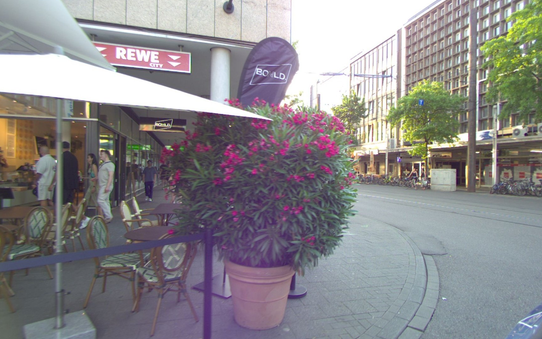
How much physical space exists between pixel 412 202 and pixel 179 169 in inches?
569

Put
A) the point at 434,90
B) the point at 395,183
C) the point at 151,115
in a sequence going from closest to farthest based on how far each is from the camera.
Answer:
1. the point at 151,115
2. the point at 434,90
3. the point at 395,183

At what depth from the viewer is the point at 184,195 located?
2627mm

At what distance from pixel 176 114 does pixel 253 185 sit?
13.8 meters

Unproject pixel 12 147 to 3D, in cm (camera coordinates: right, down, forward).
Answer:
(-1005, -81, 1237)

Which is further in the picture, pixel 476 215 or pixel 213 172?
pixel 476 215

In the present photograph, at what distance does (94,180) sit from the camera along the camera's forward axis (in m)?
7.79

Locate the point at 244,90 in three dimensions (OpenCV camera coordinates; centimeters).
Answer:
(-34, -95, 393)

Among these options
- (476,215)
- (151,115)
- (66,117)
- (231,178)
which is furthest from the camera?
(151,115)

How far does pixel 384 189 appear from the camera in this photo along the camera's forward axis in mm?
25108

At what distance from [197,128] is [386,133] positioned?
128 feet

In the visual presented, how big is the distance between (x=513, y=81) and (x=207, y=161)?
1937 cm

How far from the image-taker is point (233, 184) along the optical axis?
7.79 ft

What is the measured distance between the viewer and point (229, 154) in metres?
2.45

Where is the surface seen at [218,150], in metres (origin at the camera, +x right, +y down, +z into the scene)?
(-0.42, -0.15, 2.50)

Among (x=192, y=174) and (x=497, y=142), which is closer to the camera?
(x=192, y=174)

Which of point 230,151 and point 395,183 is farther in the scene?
point 395,183

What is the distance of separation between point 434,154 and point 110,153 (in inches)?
1104

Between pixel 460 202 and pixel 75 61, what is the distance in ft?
56.6

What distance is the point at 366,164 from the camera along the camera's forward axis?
155 feet

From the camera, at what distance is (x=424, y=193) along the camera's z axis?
20988 millimetres

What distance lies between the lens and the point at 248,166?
2381mm

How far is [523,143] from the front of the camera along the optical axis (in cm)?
2327
